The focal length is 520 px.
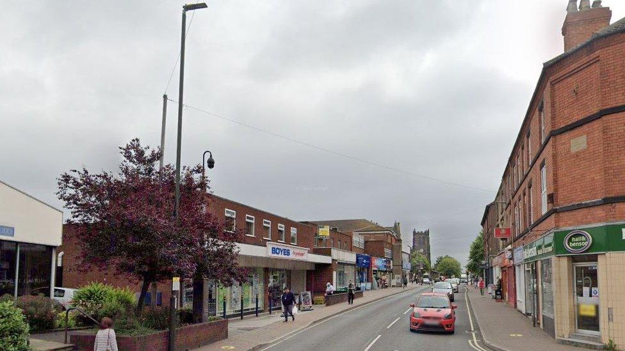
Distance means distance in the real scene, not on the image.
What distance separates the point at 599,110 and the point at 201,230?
1292cm

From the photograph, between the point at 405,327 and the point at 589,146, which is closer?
the point at 589,146

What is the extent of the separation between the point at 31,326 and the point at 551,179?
17.7 m

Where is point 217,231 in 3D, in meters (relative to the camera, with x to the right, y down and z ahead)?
(-3.08, 1.81, 17.00)

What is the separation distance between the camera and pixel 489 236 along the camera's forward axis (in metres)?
64.6

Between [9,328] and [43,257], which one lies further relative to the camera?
[43,257]

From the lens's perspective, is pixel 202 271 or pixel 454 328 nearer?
pixel 202 271

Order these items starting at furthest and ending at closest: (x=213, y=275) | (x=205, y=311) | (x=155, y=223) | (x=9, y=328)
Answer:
(x=205, y=311)
(x=213, y=275)
(x=155, y=223)
(x=9, y=328)

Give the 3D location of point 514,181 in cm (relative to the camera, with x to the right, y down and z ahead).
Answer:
(1261, 40, 3275)

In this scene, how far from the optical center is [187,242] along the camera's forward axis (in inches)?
609

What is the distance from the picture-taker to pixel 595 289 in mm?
16016

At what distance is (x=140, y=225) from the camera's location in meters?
14.1

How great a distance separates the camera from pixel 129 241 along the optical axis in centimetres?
1430

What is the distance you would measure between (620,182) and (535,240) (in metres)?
6.35

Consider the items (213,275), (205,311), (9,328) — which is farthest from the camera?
(205,311)

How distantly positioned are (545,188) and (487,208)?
154 feet

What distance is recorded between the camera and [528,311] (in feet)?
85.9

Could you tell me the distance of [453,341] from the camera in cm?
1838

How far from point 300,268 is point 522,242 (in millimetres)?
16396

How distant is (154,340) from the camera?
46.9 feet

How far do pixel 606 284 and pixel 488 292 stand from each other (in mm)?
43230

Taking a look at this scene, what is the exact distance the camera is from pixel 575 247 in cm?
1647

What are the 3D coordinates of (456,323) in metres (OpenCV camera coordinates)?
(6.70, 6.89, 24.33)
